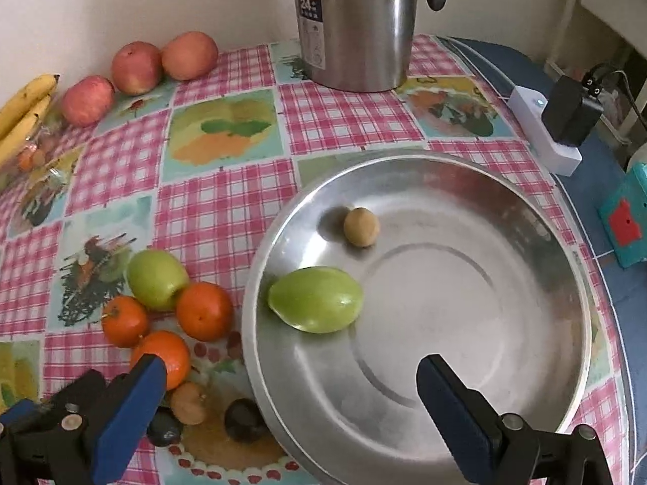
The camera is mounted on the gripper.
For my lab report, what is the width of the small brown fruit seen at (361, 225) (mm)? Digits only.
Answer: 25
Before the grasp: does the green fruit seen at (314, 300) fit within a 20mm grip aperture? (Y/N)
Answer: N
What would a ruler say the green fruit seen at (314, 300) is, lengthwise (mm)? Digits only.
Answer: 54
What's the distance to the small brown fruit seen at (361, 225) from the camera position (mm)? Digits only.
Answer: 198
Give me the range from the camera to the steel thermos jug seen at (342, 46). (in mm) Digits only.
Answer: 240
Give me the range from the camera to the green fruit seen at (314, 300). (in mm) Digits only.
Answer: 165
